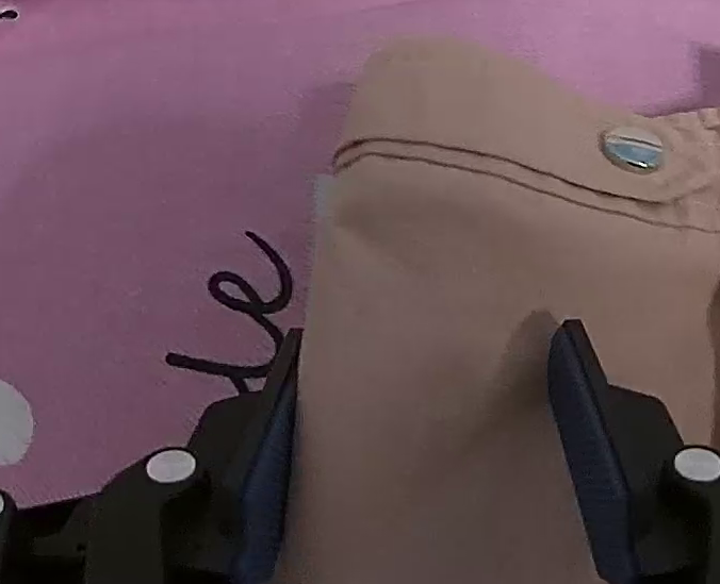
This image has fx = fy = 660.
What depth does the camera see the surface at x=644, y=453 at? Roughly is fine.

Roughly 82 mm.

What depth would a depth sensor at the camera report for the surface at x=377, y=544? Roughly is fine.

Roughly 103 mm.

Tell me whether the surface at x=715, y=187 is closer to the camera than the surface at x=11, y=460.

Yes.

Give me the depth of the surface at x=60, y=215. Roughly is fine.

Roughly 203 mm.

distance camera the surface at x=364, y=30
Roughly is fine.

Roughly 237 mm.

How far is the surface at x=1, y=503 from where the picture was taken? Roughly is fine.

Roughly 75 mm.

